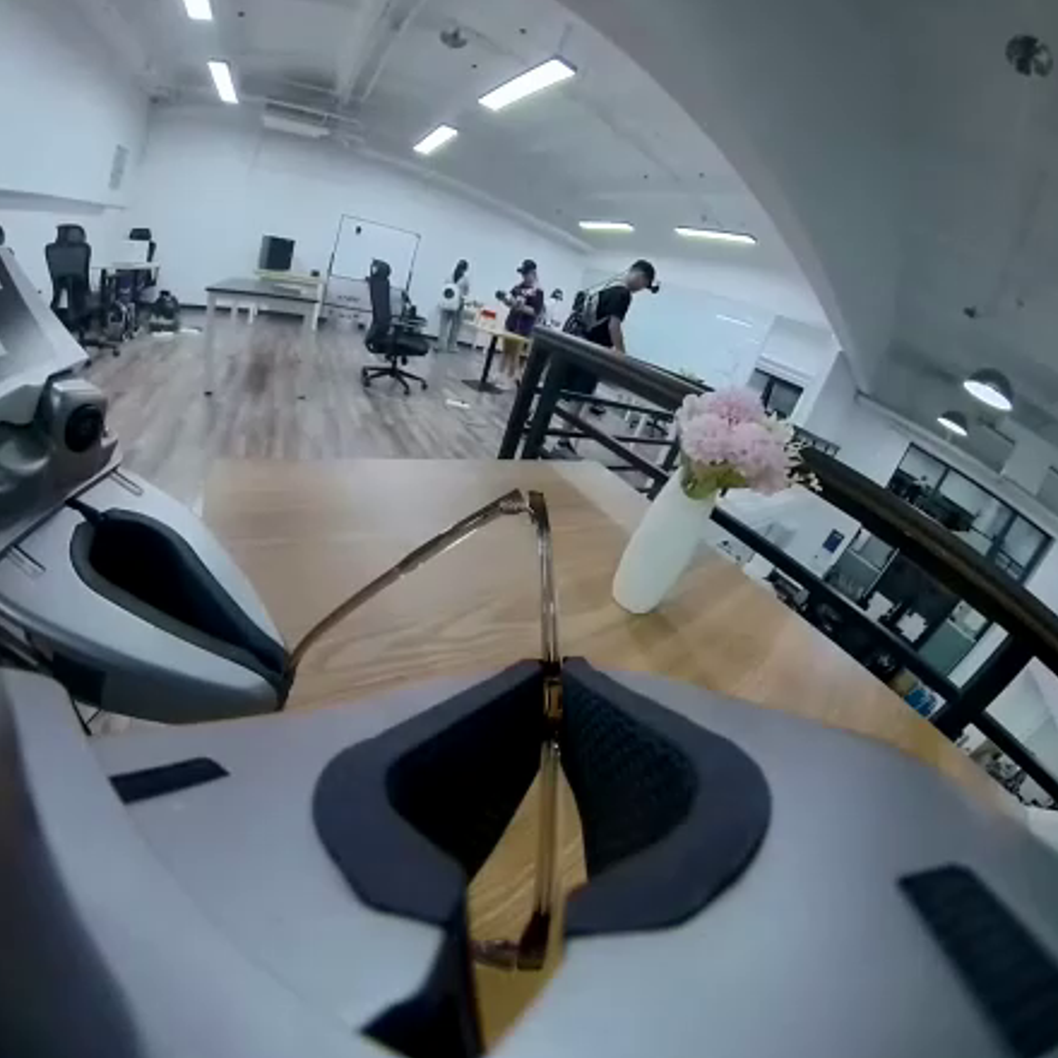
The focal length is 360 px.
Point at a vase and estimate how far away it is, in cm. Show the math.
Location: (667, 537)
Edge pixels: (634, 530), (688, 562)
Size in pixels = √((688 - 634)² + (562 - 530)²) = 63 px
Physical size ≈ 7.4 cm
Depth = focal length × physical size / size in pixels = 360 × 7.4 / 63 = 42.3 cm
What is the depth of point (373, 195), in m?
4.039
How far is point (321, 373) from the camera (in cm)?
302.6
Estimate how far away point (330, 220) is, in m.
3.941
